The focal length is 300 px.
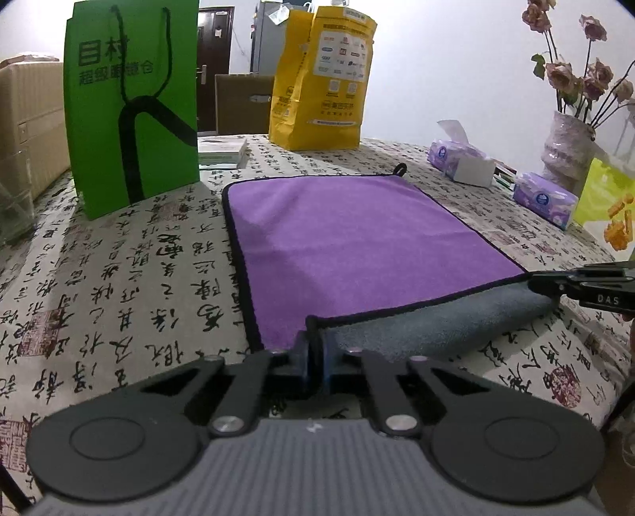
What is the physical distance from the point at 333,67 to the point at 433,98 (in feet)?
2.862

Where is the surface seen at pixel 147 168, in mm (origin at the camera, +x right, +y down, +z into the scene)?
(-212, -120, 315)

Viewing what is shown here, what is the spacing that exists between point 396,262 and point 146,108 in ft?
1.084

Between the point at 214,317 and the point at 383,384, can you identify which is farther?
the point at 214,317

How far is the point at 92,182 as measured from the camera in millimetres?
262

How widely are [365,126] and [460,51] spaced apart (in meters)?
0.894

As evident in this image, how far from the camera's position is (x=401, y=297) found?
22.2 centimetres

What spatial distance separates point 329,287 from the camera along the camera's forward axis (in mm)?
223

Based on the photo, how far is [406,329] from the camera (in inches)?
6.93

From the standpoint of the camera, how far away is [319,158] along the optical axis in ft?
1.742

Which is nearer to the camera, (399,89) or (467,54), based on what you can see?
(467,54)

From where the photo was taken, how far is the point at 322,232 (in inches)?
11.42

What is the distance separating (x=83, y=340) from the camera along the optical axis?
5.90 inches

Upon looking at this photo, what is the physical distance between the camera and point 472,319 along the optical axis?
18.6cm

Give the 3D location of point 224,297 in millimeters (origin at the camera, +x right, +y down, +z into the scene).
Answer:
(-66, 24, 205)

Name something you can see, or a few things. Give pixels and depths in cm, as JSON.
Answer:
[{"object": "tall green paper shopping bag", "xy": [133, 103], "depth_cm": 25.9}, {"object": "calligraphy-print tablecloth", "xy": [119, 278], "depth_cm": 20.5}]

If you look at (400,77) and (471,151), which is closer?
(471,151)

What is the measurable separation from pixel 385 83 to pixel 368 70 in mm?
1104
